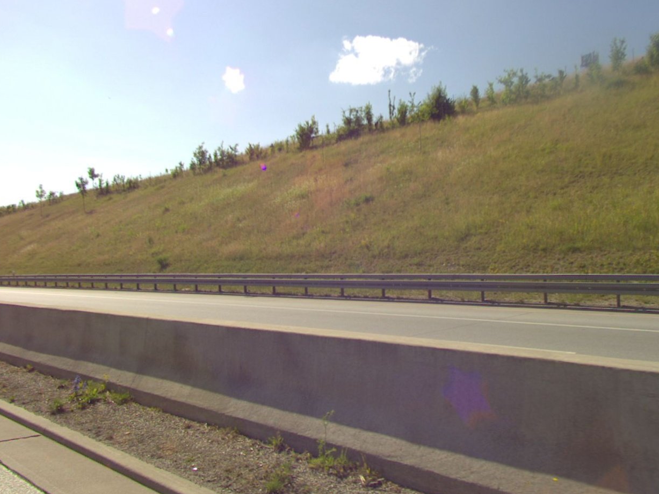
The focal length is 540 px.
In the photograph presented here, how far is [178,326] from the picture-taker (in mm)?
12262

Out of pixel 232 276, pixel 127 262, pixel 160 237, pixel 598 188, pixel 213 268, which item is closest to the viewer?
pixel 598 188

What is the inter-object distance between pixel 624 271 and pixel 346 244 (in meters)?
13.5

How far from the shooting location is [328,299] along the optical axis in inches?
830

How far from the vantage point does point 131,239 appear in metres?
48.0

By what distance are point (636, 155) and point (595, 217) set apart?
6789mm

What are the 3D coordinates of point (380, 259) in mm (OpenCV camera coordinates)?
(2328, 553, 24554)

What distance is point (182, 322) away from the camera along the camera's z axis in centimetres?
1321

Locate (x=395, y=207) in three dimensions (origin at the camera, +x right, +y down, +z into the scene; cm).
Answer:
(369, -215, 3006)

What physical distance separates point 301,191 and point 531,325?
3053 centimetres

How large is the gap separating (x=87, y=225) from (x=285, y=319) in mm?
59509

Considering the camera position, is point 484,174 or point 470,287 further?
point 484,174

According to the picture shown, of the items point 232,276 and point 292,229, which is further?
point 292,229

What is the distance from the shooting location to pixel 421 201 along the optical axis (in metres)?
29.7

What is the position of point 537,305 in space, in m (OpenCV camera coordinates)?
(6.19, 1.69, 15.97)

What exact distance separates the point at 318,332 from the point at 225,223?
3075 centimetres

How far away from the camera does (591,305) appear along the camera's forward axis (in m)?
15.2

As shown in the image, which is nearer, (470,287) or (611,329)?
(611,329)

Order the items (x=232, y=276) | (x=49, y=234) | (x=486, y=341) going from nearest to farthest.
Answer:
(x=486, y=341) < (x=232, y=276) < (x=49, y=234)

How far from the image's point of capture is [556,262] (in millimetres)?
18890

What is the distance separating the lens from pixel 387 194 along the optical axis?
109 ft

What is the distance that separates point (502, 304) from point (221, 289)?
14.9 m

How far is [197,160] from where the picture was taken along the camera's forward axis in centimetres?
7349
